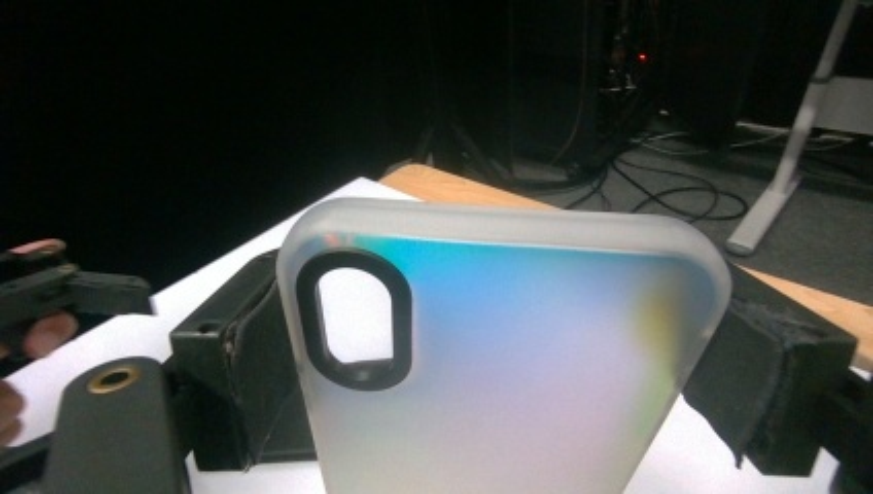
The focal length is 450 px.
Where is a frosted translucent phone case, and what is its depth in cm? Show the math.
Position in the image: (559, 303)
Edges: (295, 346), (703, 346)
Apparent size = 703 - 295 = 408 px
True size ≈ 6.6 cm
Distance from the camera = focal length * true size / apparent size = 450 * 6.6 / 408 = 7.3 cm
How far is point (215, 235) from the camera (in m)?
1.11
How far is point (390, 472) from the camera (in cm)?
9.2
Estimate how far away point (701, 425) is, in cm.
29.3
